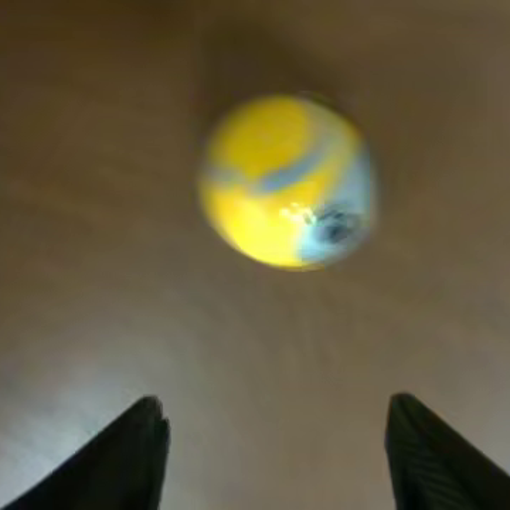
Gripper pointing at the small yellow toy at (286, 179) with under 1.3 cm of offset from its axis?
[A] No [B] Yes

A

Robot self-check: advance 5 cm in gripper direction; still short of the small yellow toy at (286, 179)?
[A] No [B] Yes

B

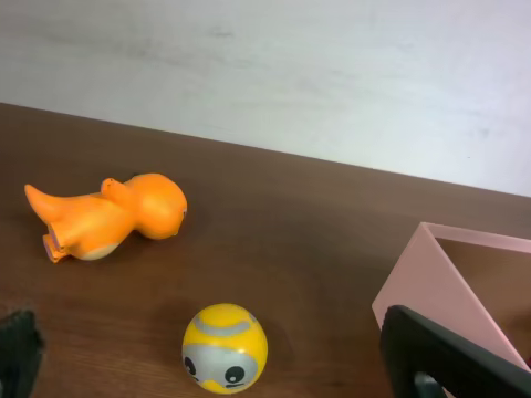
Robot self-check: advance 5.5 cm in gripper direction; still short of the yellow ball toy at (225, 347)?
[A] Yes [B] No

A

